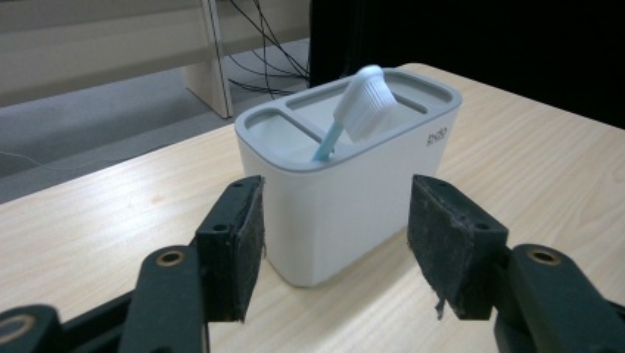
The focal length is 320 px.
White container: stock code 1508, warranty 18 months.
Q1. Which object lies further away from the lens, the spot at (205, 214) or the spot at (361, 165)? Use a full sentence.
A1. Between the spot at (205, 214) and the spot at (361, 165), the object deeper in the scene is the spot at (205, 214).

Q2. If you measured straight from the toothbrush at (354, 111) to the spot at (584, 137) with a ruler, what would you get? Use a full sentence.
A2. distance from the toothbrush at (354, 111) to the spot at (584, 137) is roughly 39.8 centimetres

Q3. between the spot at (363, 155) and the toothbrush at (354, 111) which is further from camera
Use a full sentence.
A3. Measured from the camera, the farther of the spot at (363, 155) and the toothbrush at (354, 111) is the spot at (363, 155).

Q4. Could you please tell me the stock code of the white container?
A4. The stock code of the white container is 1508.

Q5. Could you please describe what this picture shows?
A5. A robot gripper's two dark jaws are positioned around a white container with a grey rim, which holds a blue and white toothbrush-like item and stands on a light wooden table.

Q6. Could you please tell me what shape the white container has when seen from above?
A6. It is a long rectangle with rounded corners.

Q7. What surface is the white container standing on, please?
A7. A light wooden tabletop.

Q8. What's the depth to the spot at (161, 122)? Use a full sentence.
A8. The camera sees the spot at (161, 122) at a depth of 171.4 centimetres.

